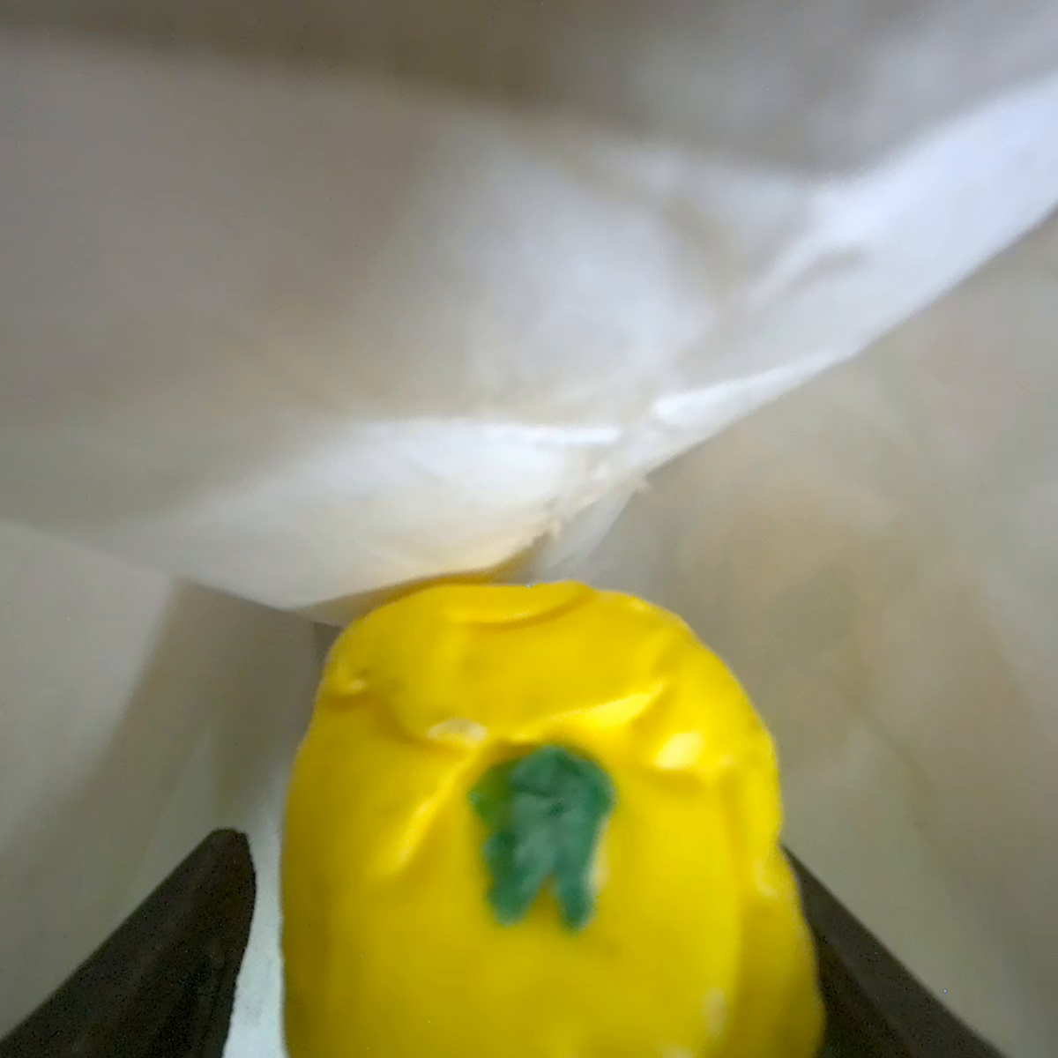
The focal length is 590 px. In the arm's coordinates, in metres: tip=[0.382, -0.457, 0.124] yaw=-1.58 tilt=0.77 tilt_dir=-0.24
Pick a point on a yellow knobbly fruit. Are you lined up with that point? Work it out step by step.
Yellow knobbly fruit: pixel (543, 894)
Where the gripper would land if lowered straight down: (481, 872)
Error right in the image ≈ -0.004 m
Error up in the image ≈ 0.008 m (measured in the arm's xy plane; from this camera angle, the point appears below the landing spot)
Image right, in the arm's axes = (cos(yaw), sin(yaw)) = (cos(-1.58), sin(-1.58)) = (-0.009, -1.000)
Image up, in the arm's axes = (-sin(yaw), cos(yaw)) = (1.000, -0.009)
Move = error right × image right + error up × image up = -0.004 × (-0.009, -1.000) + 0.008 × (1.000, -0.009) = (0.008, 0.004) m
Target = tip + move = (0.382, -0.457) + (0.008, 0.004) = (0.390, -0.453) m
Distance to move = √(0.008² + 0.004²) = 0.009 m
Lined up (within 0.02 m)? 0.009 < 0.02, so yes
